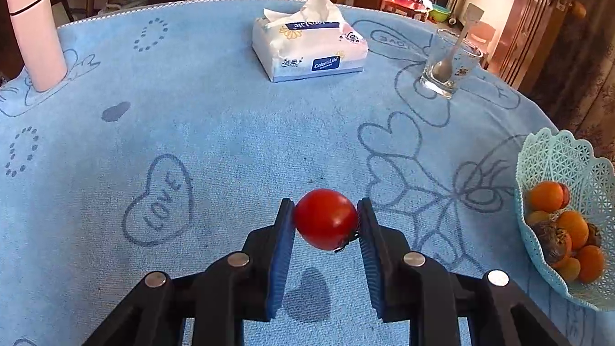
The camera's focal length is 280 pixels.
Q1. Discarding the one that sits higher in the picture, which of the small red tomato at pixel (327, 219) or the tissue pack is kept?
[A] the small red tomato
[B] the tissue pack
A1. A

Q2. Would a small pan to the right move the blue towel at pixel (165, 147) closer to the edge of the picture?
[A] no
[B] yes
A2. B

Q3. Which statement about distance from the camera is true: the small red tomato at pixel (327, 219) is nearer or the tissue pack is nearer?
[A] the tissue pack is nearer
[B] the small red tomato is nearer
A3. B

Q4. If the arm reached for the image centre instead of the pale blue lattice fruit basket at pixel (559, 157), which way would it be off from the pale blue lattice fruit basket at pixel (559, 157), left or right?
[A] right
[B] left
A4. B

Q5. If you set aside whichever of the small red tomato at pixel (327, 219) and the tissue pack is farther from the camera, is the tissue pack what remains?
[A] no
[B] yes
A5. A

